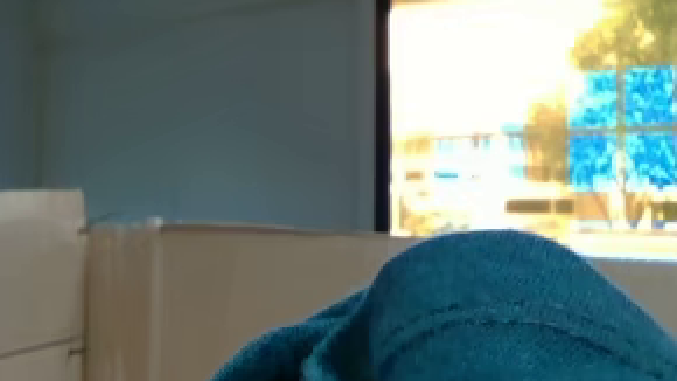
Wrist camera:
Question: Can you tell me which is farther away, the spot at column 610, row 33 or the spot at column 232, row 330?
Answer: the spot at column 610, row 33

Question: Is the spot at column 103, row 38 out past 5ft from the camera? Write 1 for yes and 0 for no.
Answer: 1

Question: What's the camera depth reading for the spot at column 8, row 101?
Answer: 12.3ft

Question: The spot at column 334, row 160 farther than the spot at column 633, row 87 by?
Answer: 1.6ft

Question: How far does the spot at column 566, row 197 lie from the point of view of this shot?
Answer: 8.2ft

